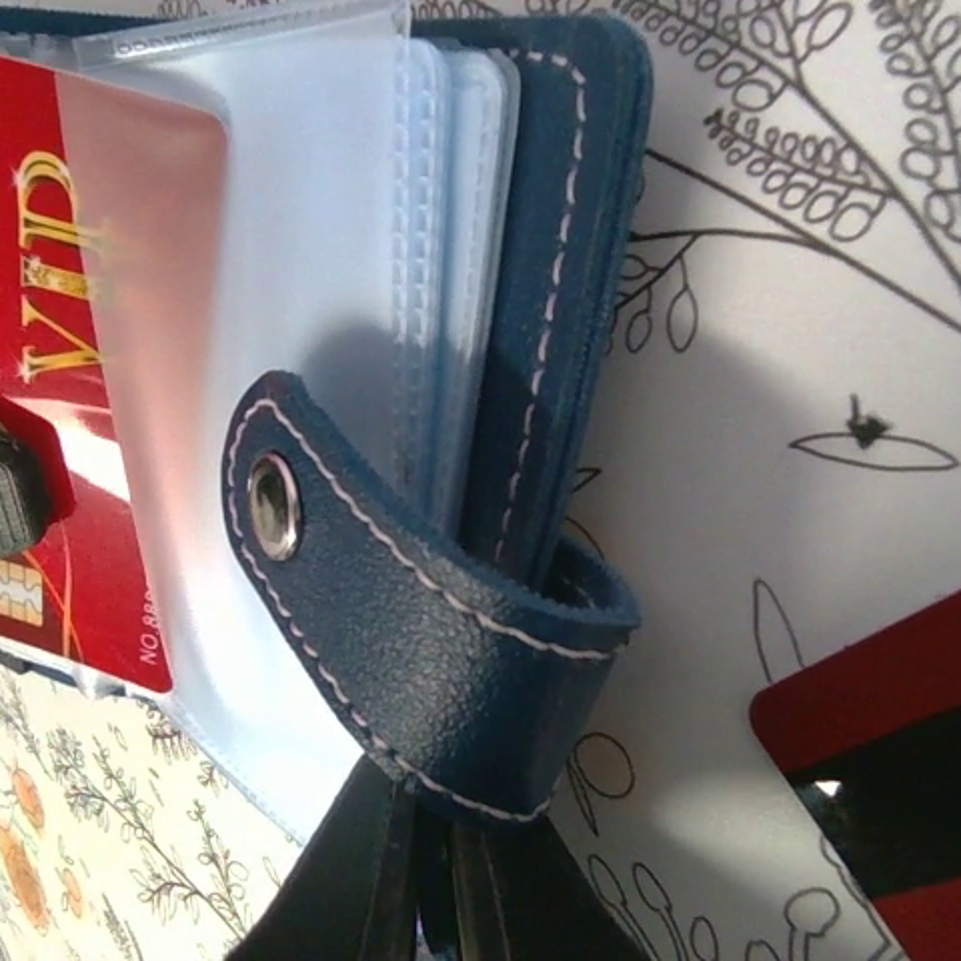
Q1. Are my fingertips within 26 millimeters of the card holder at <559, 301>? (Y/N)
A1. N

